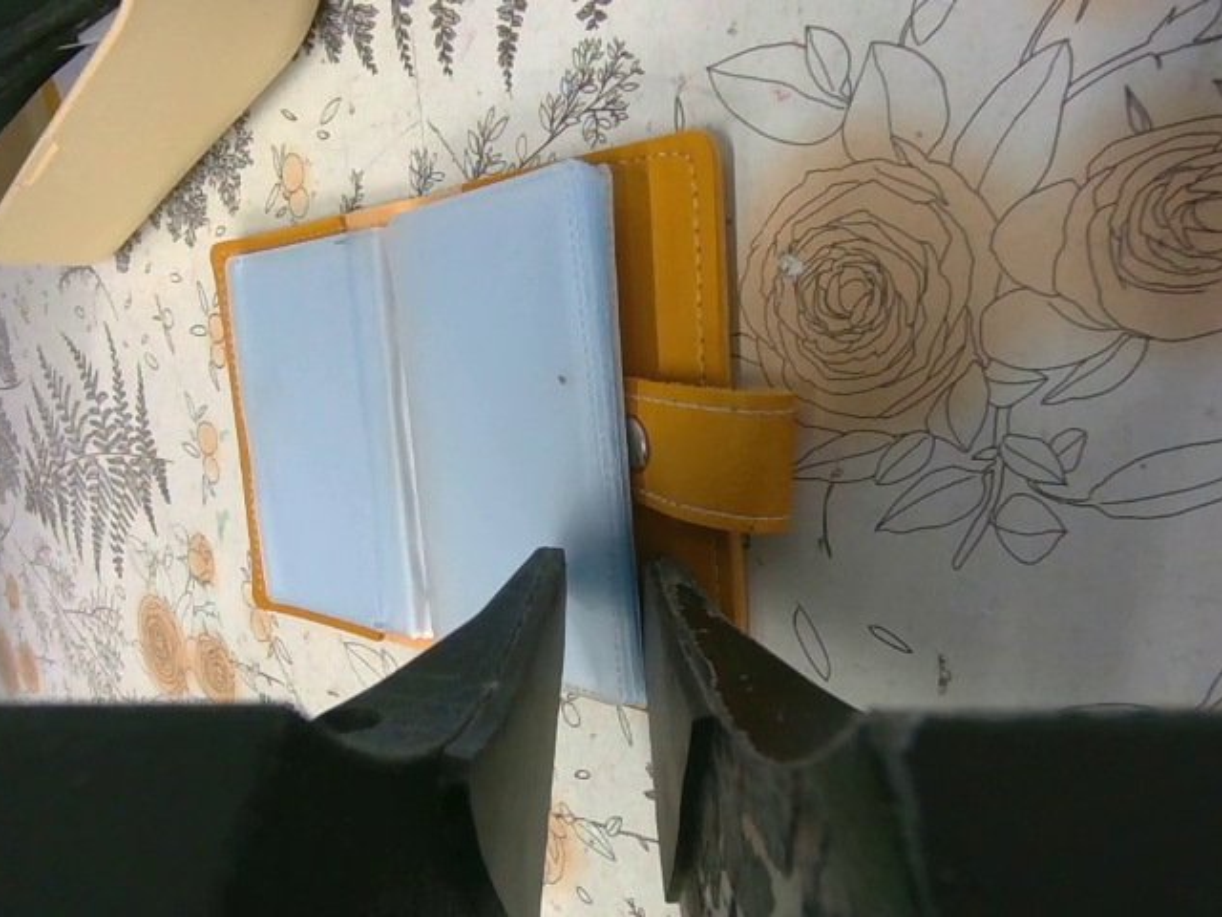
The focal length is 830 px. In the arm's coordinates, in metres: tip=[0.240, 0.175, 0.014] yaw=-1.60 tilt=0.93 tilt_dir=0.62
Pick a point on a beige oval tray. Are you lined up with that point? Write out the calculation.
Beige oval tray: pixel (73, 172)
Spot straight below the gripper: (603, 569)
Error right in the image ≈ -0.159 m
Error up in the image ≈ 0.083 m
Image right, in the arm's axes = (cos(yaw), sin(yaw)) = (cos(-1.60), sin(-1.60)) = (-0.029, -1.000)
Image up, in the arm's axes = (-sin(yaw), cos(yaw)) = (1.000, -0.029)
Move = error right · image right + error up · image up = -0.159 · (-0.029, -1.000) + 0.083 · (1.000, -0.029) = (0.088, 0.157) m
New position = tip + move = (0.240, 0.175) + (0.088, 0.157) = (0.328, 0.332) m
Length of the move = √(0.088² + 0.157²) = 0.180 m
Lined up (within 0.02 m)? 0.180 ≥ 0.02, so no
